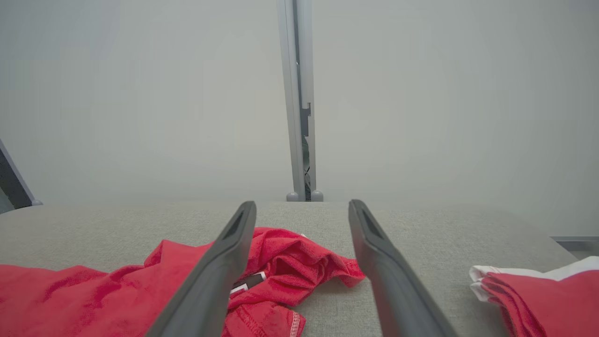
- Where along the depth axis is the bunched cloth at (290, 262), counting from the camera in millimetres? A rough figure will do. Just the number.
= 194
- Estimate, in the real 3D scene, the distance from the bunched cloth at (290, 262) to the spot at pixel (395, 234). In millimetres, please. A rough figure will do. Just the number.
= 183
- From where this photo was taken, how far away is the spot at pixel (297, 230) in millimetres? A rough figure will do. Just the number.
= 332
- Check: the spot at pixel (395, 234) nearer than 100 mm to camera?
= nope
